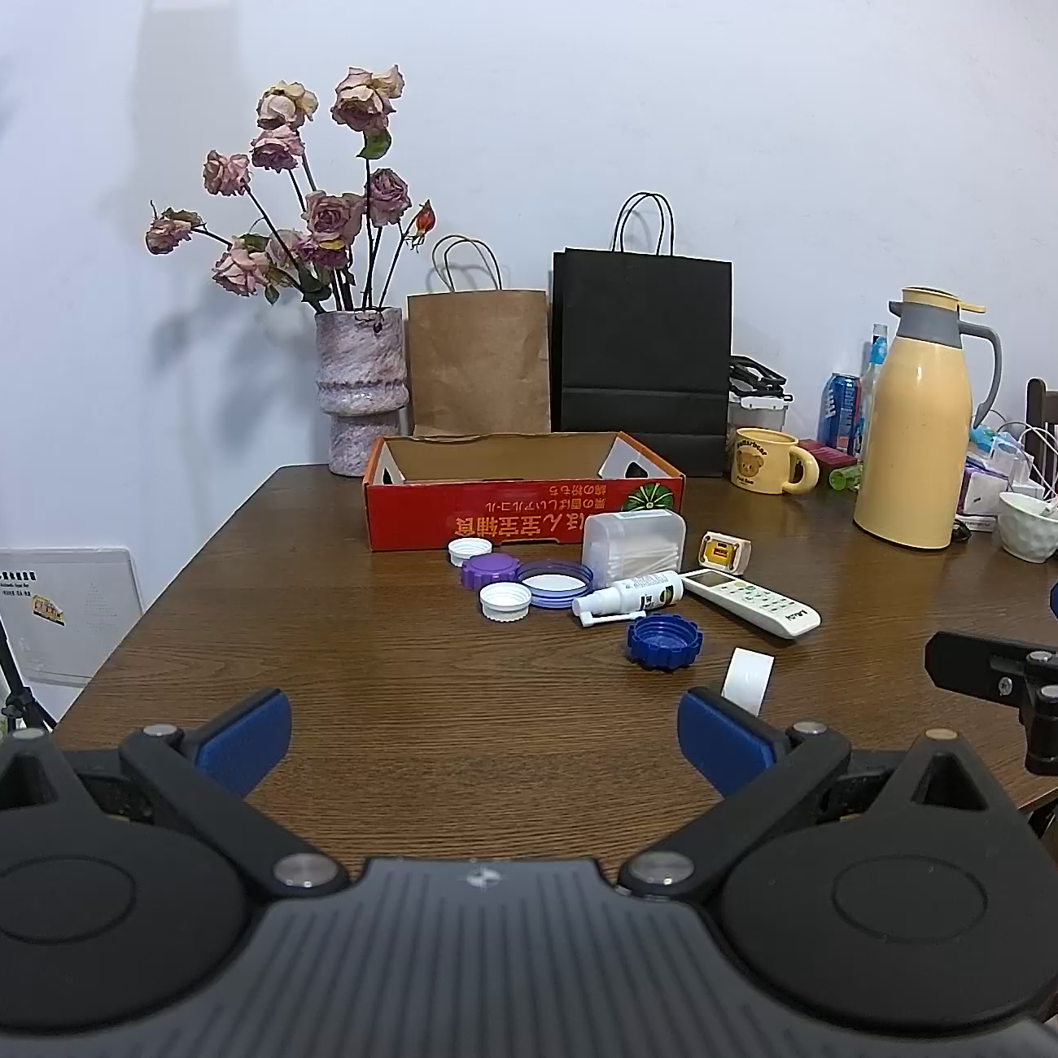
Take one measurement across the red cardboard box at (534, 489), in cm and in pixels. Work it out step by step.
Real span: about 32.9 cm
Endpoints: (364, 495), (684, 484)
Apparent span = sqrt((684 - 364)^2 + (495 - 484)^2) = 320 px
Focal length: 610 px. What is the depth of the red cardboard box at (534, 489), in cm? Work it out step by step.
Distance = focal length * real span / apparent span = 610 * 32.9 / 320 = 62.7 cm
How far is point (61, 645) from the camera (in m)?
1.08
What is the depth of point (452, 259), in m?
0.86
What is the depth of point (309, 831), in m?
0.28
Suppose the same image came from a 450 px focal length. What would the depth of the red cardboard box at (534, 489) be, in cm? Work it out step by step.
Distance = focal length * real span / apparent span = 450 * 32.9 / 320 = 46.3 cm
